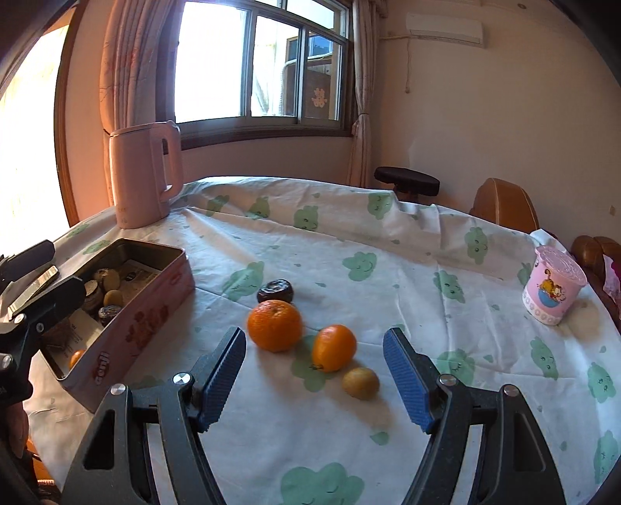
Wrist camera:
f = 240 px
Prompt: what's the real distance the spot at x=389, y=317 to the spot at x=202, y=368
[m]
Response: They're about 0.198m apart.

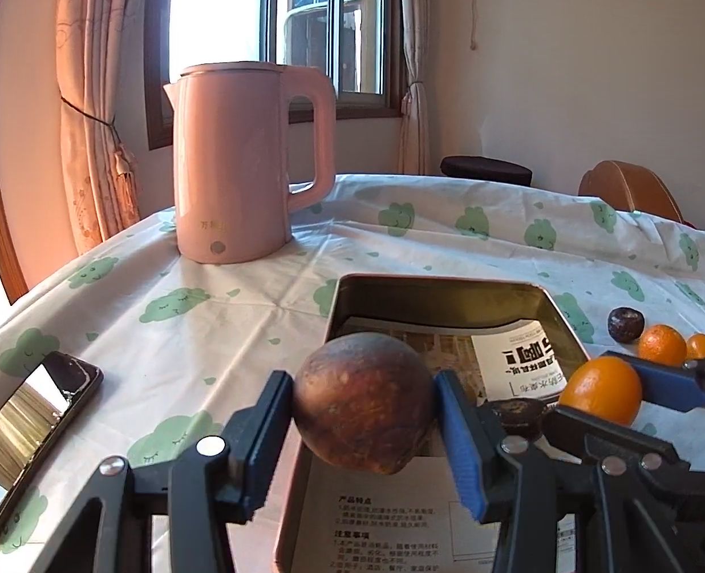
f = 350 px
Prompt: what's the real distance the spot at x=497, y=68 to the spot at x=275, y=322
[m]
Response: They're about 2.595m apart.

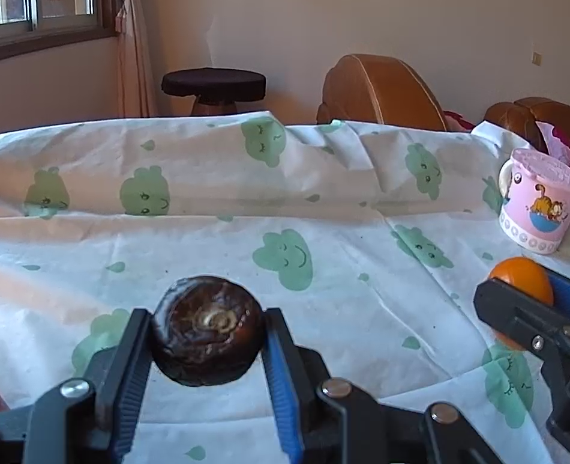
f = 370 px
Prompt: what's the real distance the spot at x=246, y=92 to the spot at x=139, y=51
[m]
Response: They're about 0.739m apart.

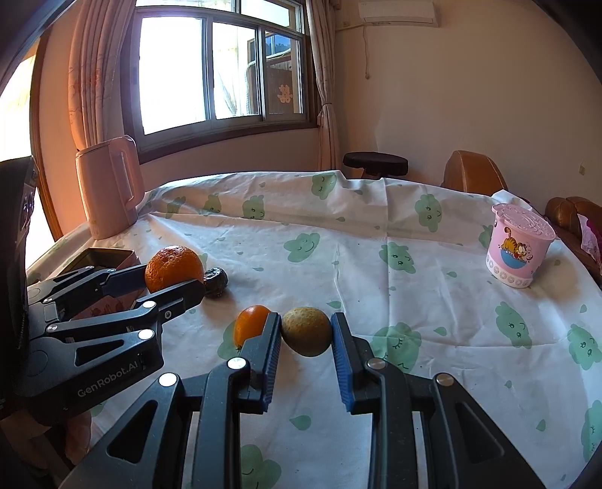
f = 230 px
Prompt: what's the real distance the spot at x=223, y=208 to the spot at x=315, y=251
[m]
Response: They're about 0.212m apart.

